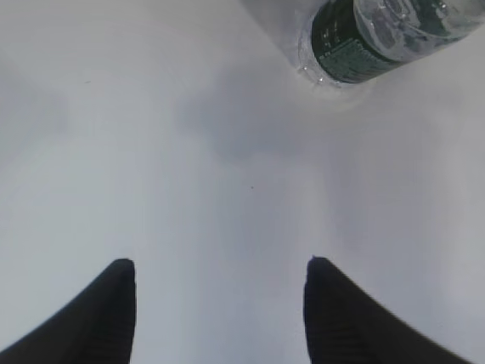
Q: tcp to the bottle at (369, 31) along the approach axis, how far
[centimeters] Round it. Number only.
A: 15
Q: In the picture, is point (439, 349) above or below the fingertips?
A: below
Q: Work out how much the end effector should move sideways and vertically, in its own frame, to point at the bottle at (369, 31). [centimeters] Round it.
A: right: 8, up: 7
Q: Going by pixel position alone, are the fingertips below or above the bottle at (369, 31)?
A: below
